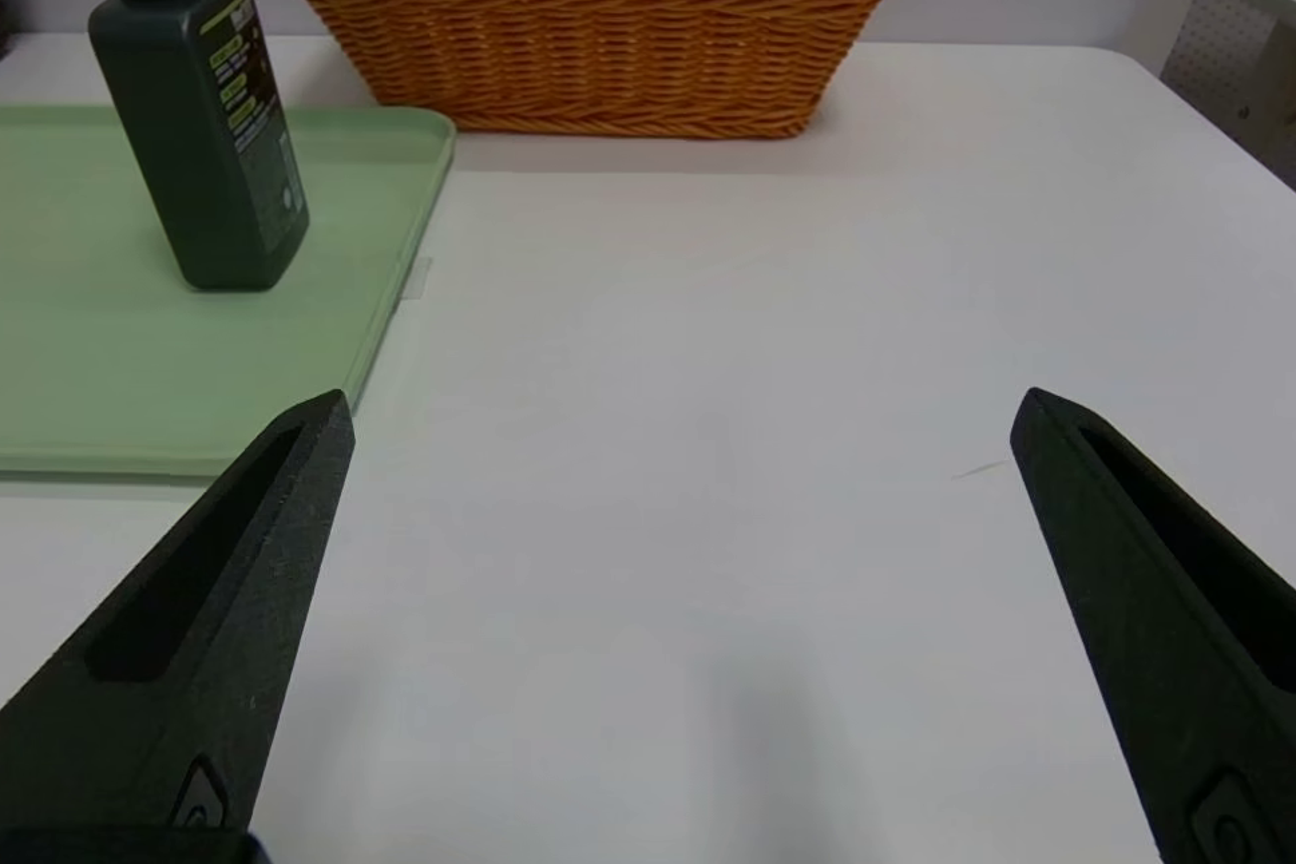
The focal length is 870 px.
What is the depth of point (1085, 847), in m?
0.184
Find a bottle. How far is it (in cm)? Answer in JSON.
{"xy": [178, 36], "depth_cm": 27.2}
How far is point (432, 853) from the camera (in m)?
0.184
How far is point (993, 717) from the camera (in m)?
0.207
